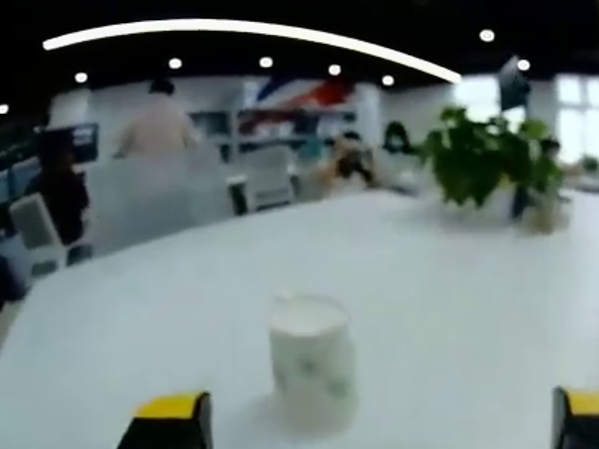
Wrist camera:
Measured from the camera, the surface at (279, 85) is 5274mm away.
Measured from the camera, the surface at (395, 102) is 6251mm away.
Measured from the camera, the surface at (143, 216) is 851mm away.
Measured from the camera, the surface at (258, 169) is 2947mm away.
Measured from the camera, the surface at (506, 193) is 630mm away.
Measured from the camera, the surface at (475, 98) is 4826mm away.
